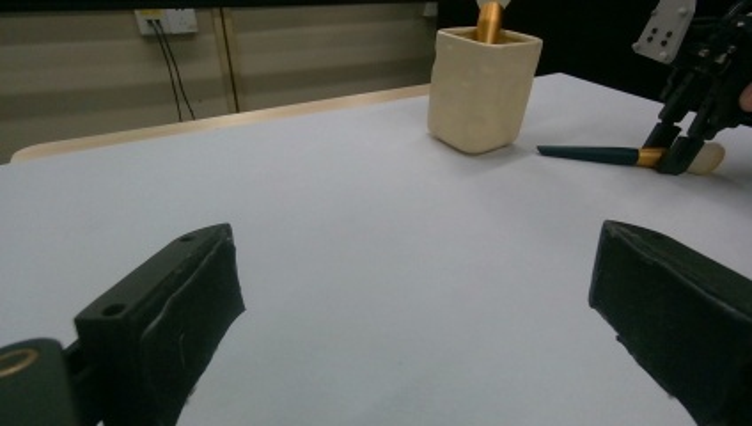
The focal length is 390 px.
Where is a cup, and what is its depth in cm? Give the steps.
Pixel: (485, 73)
Edges: (474, 152), (488, 45)
Size in pixels = sqrt((488 - 474)^2 + (152 - 45)^2) = 108 px
True size: about 10.1 cm
Distance from the camera = focal length * true size / size in pixels = 390 * 10.1 / 108 = 36.5 cm
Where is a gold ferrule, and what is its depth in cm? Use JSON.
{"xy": [490, 18], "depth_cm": 38.0}
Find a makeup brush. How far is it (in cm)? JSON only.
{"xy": [642, 157], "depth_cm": 38.3}
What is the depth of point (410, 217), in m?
0.30
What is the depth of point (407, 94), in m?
0.61
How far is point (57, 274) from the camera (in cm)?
23.4
